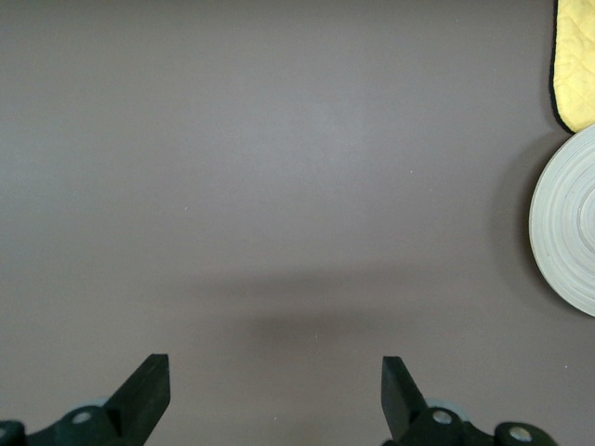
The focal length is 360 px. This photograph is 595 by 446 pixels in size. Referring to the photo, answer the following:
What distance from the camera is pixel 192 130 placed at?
0.533 meters

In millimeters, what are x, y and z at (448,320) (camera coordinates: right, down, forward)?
(226, 142, 547)

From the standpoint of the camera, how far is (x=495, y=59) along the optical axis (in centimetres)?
51.4

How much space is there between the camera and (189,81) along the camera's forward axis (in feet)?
1.730

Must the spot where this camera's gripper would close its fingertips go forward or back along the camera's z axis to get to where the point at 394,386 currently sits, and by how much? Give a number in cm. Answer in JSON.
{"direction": "back", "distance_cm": 3.6}

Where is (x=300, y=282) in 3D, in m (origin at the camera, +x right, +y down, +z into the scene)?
(0.000, 0.083, 0.545)

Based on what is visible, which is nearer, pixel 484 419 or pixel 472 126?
pixel 472 126

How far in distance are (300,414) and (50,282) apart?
0.444 meters

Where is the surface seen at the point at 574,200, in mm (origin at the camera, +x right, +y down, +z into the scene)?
(389, -38, 508)

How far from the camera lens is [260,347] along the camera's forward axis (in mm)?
556

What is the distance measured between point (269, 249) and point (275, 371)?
19.1cm

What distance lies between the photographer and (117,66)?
528 millimetres

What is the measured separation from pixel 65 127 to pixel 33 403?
0.442 m

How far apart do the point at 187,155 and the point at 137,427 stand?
18.27 inches

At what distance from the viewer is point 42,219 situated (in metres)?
0.551

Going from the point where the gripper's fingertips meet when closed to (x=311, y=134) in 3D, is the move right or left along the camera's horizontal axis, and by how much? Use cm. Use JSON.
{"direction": "right", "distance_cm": 2.7}

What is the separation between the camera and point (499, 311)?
544 millimetres

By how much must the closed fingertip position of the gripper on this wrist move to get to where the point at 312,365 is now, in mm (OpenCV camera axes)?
(30, 152, 392)

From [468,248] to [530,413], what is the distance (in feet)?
0.916

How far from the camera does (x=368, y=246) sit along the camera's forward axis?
0.540m

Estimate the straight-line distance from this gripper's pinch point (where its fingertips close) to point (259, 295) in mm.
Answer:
390

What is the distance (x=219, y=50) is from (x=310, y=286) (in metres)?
0.373

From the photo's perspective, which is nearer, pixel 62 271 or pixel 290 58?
pixel 290 58

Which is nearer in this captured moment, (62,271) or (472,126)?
(472,126)

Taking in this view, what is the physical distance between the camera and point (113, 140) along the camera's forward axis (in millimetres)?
538
